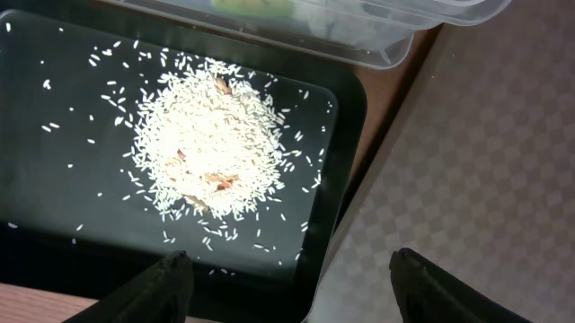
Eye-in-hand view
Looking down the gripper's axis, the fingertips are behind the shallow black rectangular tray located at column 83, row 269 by 9 centimetres.
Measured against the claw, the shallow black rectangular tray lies left.
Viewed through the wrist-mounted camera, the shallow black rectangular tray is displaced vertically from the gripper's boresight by 10 centimetres down.
